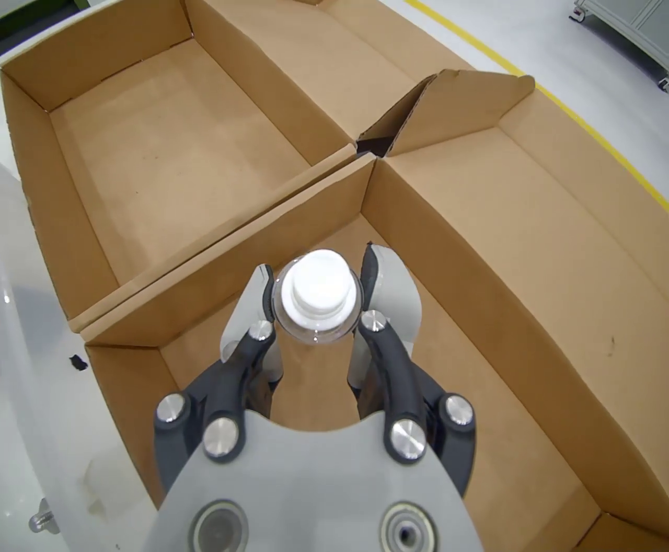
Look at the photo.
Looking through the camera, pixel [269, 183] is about 9.4 in away.
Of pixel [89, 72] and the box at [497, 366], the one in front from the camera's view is the box at [497, 366].
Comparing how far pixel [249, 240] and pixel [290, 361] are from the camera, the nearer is pixel [249, 240].
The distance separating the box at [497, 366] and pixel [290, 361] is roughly 6.3 in.
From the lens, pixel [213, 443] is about 2.1 in away.
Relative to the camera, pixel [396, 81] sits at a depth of 11.0 in.
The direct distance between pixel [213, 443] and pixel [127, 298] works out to 5.0 in.
